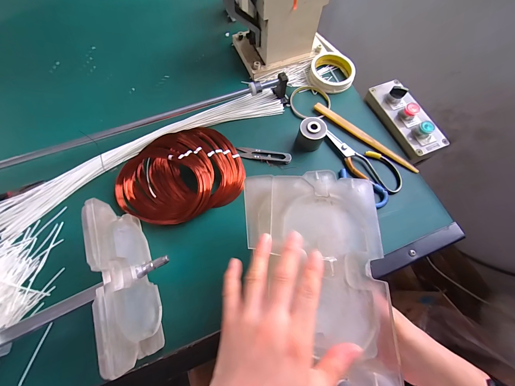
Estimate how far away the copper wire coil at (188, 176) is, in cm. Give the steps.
Edge pixels: (116, 177), (245, 177)
Physical size ≈ 22.2 cm
Size in the image = 245 − 116 = 129 px
Focal length ≈ 230 px
Depth = focal length × physical size / size in the image = 230 × 22.2 / 129 = 39.6 cm
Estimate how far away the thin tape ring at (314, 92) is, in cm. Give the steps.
Edge pixels: (291, 109), (327, 94)
Physical size ≈ 8.1 cm
Size in the image = √((327 − 291)² + (109 − 94)²) = 39 px
Depth = focal length × physical size / size in the image = 230 × 8.1 / 39 = 47.8 cm
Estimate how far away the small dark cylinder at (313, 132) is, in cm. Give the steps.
Edge pixels: (311, 116), (311, 151)
Physical size ≈ 6.5 cm
Size in the image = 151 − 116 = 35 px
Depth = focal length × physical size / size in the image = 230 × 6.5 / 35 = 42.7 cm
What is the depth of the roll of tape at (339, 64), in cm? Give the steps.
Edge pixels: (309, 72), (355, 72)
Physical size ≈ 9.9 cm
Size in the image = 355 − 309 = 46 px
Depth = focal length × physical size / size in the image = 230 × 9.9 / 46 = 49.5 cm
